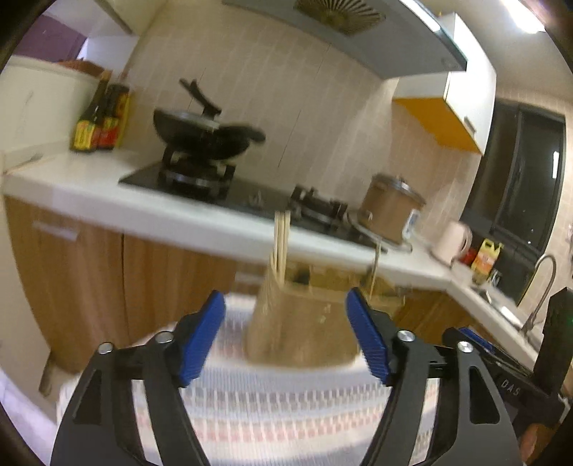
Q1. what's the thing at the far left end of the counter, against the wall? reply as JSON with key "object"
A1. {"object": "bottles"}

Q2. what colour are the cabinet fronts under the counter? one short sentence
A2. The cabinet fronts are brown.

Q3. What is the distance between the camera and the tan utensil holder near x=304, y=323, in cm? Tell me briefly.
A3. I'd estimate 23.3 cm.

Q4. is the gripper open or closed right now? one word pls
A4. Open

